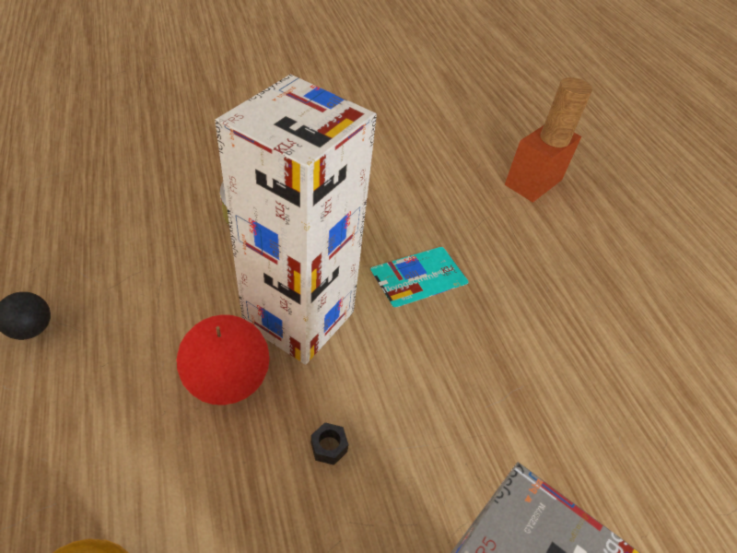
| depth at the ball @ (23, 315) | 442 mm. |
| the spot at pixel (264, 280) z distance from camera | 425 mm. |
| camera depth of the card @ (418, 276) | 552 mm. |
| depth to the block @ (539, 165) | 613 mm. |
